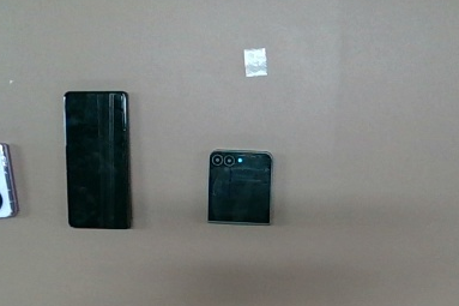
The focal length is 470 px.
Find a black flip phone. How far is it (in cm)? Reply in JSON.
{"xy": [96, 115], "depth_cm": 52.1}
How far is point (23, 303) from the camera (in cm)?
56.2
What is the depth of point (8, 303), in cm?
56.3
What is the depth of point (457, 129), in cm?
51.7
